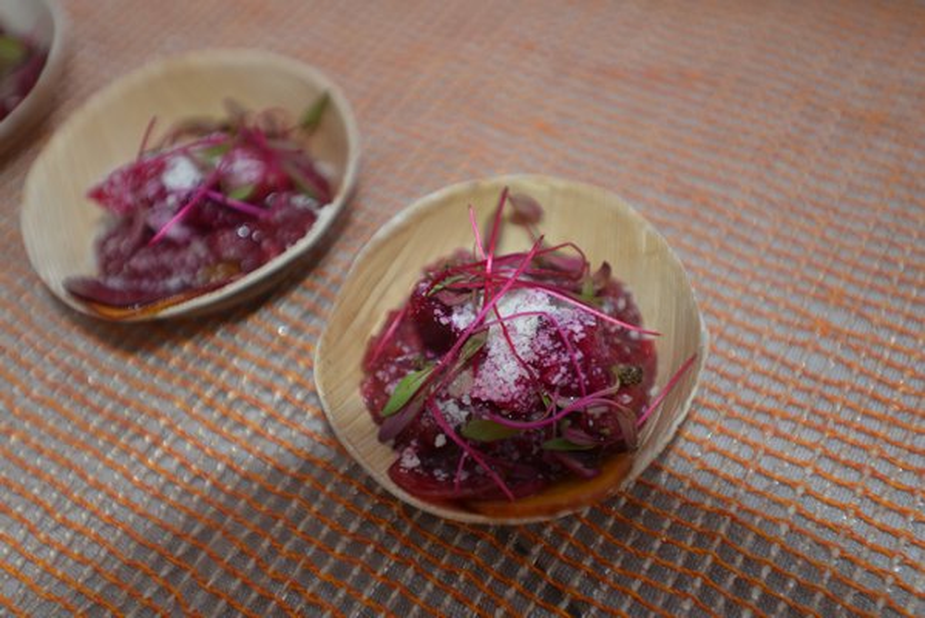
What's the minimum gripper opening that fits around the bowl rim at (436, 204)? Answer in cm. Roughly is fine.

12

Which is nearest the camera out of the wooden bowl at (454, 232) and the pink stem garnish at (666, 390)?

pink stem garnish

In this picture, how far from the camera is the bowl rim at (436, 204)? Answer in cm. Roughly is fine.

35

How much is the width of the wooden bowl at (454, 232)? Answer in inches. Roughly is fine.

4

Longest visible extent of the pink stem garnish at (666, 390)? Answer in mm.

25

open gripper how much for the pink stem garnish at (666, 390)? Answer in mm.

2

